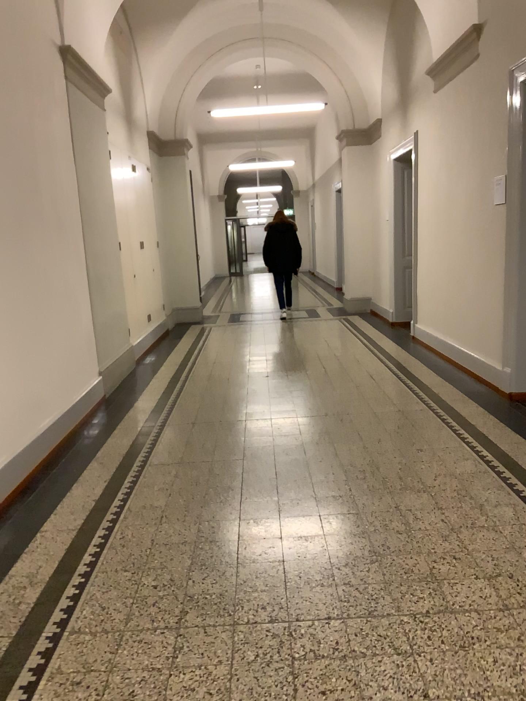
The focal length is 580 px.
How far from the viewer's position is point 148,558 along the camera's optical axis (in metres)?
2.60

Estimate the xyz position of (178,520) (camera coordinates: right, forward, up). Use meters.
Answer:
(-0.42, 2.94, -0.90)

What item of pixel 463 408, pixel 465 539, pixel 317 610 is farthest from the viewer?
pixel 463 408

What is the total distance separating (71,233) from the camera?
15.8ft

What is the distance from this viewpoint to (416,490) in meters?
3.08

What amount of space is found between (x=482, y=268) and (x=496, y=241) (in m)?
0.32

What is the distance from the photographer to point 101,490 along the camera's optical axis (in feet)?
10.9

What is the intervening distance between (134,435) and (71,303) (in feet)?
4.17

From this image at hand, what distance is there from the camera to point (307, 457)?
363cm

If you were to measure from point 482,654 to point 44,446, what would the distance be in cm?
277

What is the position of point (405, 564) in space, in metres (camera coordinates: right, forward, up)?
(0.60, 2.43, -0.92)

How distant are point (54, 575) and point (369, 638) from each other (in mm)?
1319

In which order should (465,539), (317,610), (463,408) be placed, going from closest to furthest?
(317,610) < (465,539) < (463,408)

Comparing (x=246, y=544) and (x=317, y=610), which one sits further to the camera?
(x=246, y=544)

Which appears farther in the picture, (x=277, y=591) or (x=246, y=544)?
(x=246, y=544)

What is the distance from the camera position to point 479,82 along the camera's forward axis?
4867 mm

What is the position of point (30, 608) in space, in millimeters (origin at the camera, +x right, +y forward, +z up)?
(-894, 2250, -1023)

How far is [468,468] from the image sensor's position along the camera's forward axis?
10.9 ft

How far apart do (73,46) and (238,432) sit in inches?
141

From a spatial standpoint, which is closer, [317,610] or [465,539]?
[317,610]

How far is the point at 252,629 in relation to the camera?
6.82ft

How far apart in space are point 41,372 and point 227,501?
1669mm

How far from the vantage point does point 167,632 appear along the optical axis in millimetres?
2086
